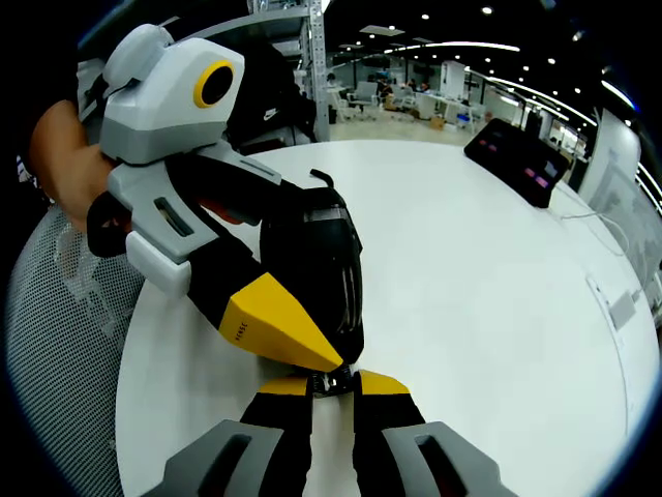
> depth from camera for the spot at pixel [440, 152]
(Unit: cm)
~37.7cm
> what depth is the spot at pixel [169, 274] at
(Unit: cm)
~6.3cm
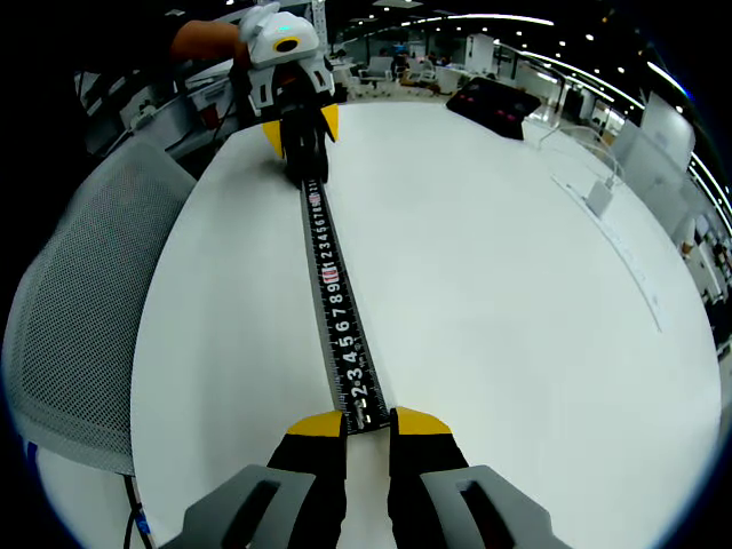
> depth from camera for the spot at pixel [511, 319]
(Unit: cm)
~15.5cm
> what depth is the spot at pixel [509, 164] at
(Unit: cm)
~28.4cm
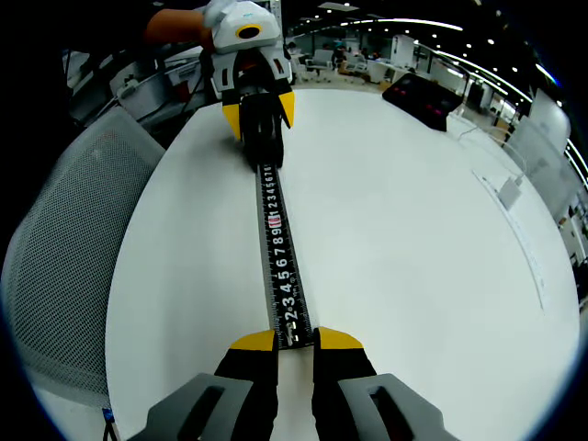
> depth from camera for the spot at pixel [301, 312]
(Unit: cm)
~12.3cm
> what depth is the spot at pixel [287, 331] at
(Unit: cm)
~11.5cm
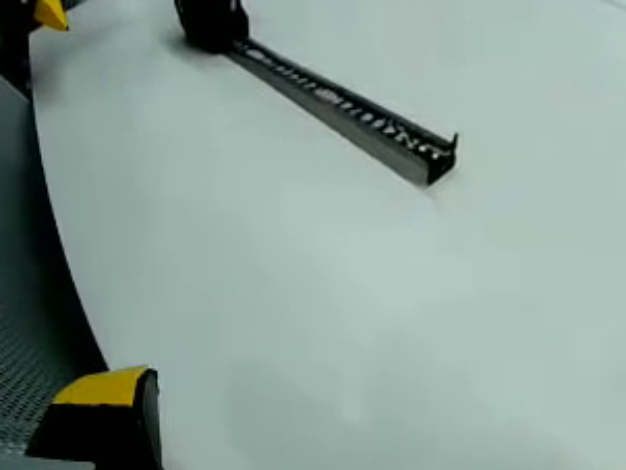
> depth from camera for the spot at pixel [208, 241]
(Unit: cm)
~23.8cm
> what depth is the spot at pixel [119, 17] at
(Unit: cm)
~47.2cm
